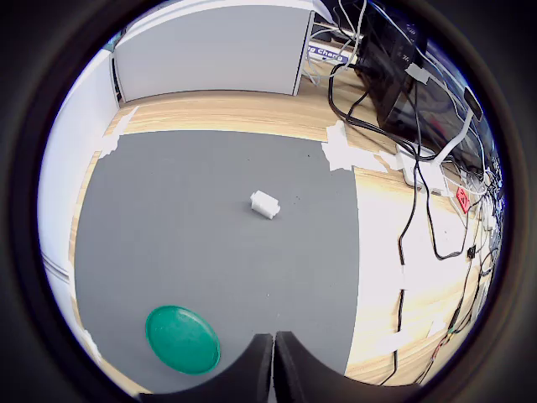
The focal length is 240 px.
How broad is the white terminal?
2.1 cm

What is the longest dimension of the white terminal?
3.2 cm

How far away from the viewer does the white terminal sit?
23.9 cm

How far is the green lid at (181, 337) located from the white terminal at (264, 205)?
16.8 cm

